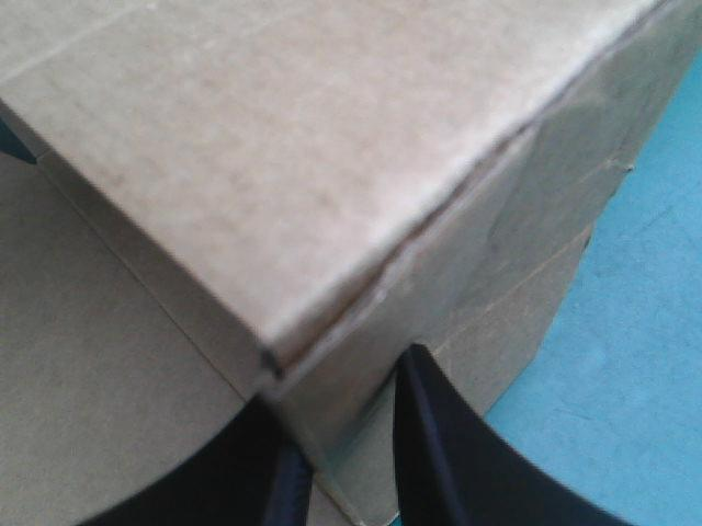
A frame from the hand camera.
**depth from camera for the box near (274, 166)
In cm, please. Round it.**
9 centimeters

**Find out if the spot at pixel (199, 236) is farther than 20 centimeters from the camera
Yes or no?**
No

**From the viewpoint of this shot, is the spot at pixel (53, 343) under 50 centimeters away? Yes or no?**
Yes

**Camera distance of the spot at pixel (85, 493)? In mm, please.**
225 millimeters

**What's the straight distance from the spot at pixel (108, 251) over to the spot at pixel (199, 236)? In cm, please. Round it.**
23 centimeters

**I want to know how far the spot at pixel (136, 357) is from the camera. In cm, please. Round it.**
25 centimeters

